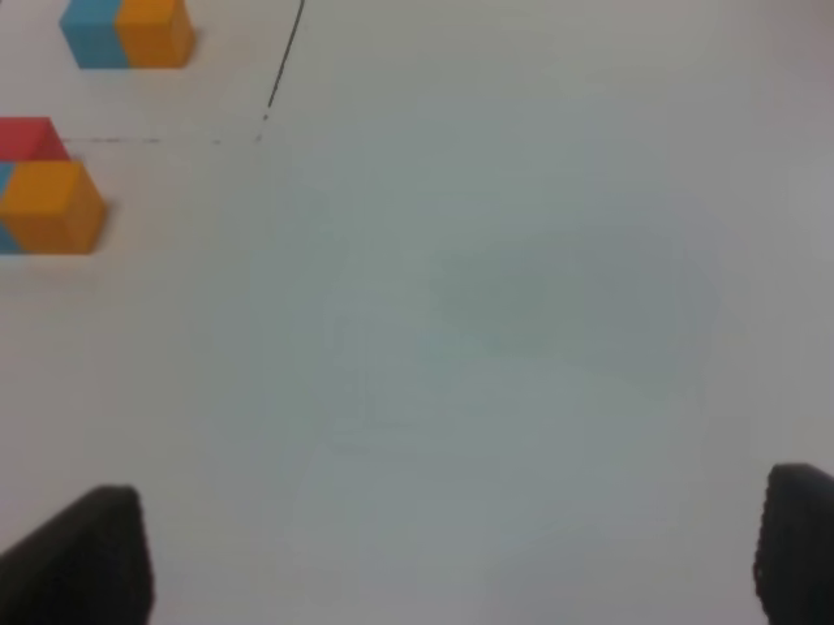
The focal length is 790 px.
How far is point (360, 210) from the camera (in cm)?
49.1
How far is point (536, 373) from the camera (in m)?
0.417
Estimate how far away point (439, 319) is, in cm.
43.9
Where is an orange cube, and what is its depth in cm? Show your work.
Position in the image: (52, 203)
Edges: (53, 160), (53, 253)
Span in pixels = 253 - 160 = 93 px
Actual span ~ 5.4 cm
Distance = focal length * actual span / span in pixels = 790 * 5.4 / 93 = 45.9 cm
